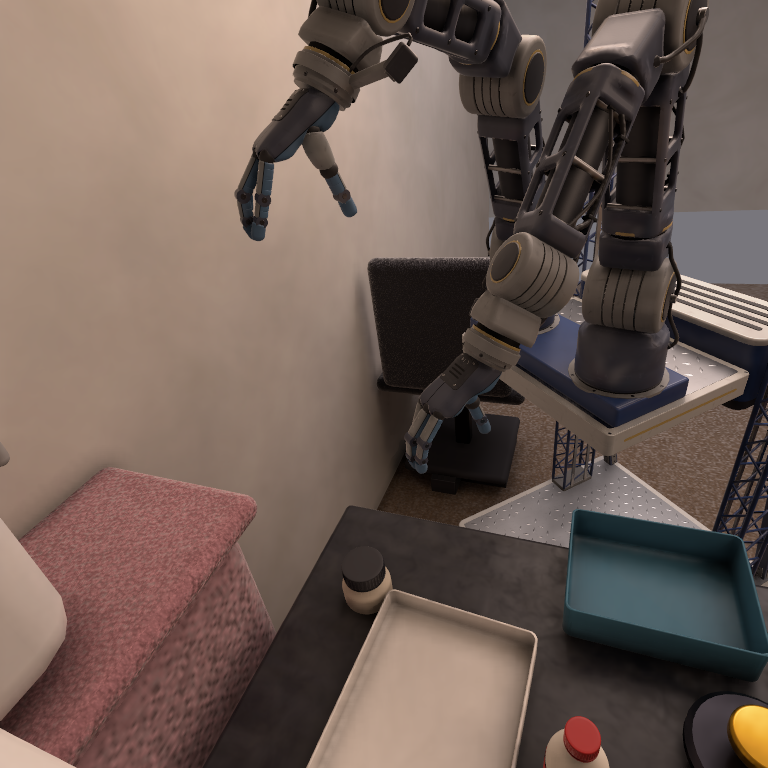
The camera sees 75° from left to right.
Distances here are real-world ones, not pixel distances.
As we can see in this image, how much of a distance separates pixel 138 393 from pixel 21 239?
28.1 centimetres

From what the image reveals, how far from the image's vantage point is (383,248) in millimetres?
1741

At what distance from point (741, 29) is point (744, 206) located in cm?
131.8

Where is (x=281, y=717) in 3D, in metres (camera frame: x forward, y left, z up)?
(0.566, 0.116, -0.378)

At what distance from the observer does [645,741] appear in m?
0.505

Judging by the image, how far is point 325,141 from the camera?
0.478m

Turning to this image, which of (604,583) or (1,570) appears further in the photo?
(604,583)

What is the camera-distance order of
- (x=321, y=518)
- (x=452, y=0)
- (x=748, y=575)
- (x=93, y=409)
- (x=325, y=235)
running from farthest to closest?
(x=321, y=518), (x=325, y=235), (x=93, y=409), (x=748, y=575), (x=452, y=0)

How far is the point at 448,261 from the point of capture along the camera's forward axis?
4.649 ft

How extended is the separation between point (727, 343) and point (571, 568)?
0.558 metres

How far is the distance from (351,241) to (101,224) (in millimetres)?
856

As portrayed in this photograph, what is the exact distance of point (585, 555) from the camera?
0.690 metres

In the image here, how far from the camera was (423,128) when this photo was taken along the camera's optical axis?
6.617 feet

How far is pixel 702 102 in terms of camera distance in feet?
13.076

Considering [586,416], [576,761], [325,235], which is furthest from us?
[325,235]

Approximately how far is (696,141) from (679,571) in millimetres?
4695

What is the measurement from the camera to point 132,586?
573mm

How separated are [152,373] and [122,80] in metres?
0.446

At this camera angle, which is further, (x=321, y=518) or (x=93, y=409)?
(x=321, y=518)

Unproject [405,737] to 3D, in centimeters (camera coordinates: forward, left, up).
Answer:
(53.2, -2.3, -37.6)

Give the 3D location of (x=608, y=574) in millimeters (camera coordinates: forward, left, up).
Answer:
(661, -297, -252)

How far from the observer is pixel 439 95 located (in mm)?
2172

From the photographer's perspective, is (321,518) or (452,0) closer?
(452,0)
